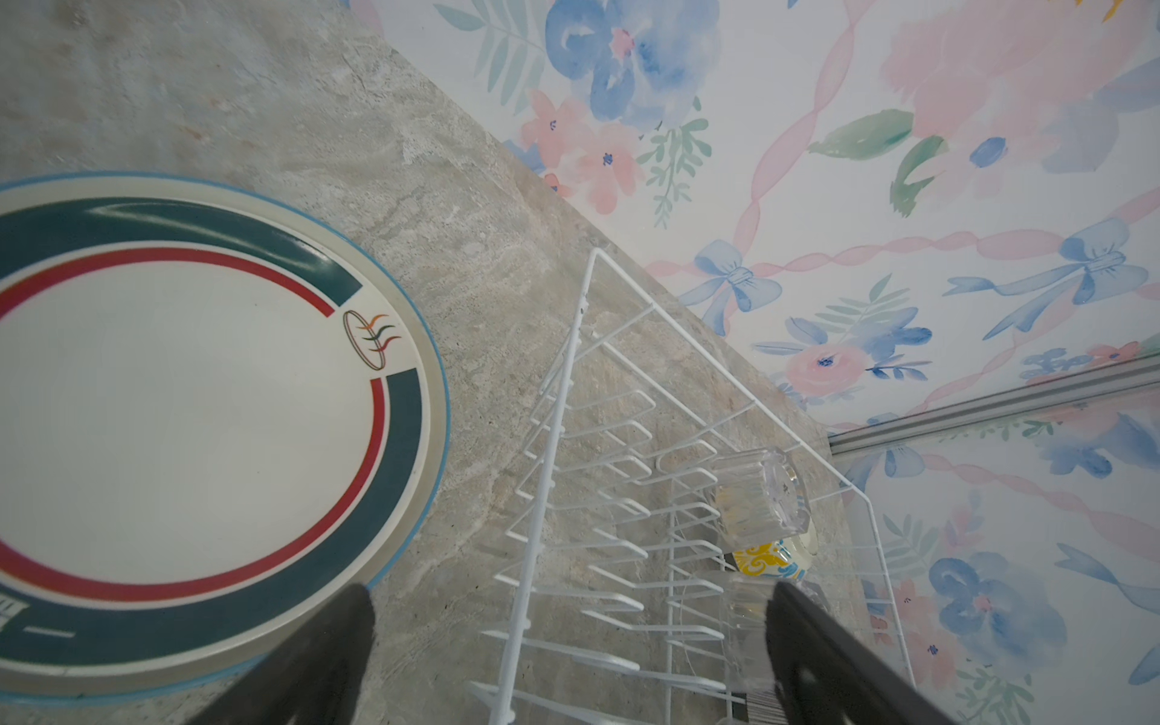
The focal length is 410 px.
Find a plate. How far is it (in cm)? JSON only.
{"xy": [223, 388], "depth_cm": 19.1}
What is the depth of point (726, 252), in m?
0.531
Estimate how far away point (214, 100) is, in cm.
24.9
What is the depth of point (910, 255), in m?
0.506
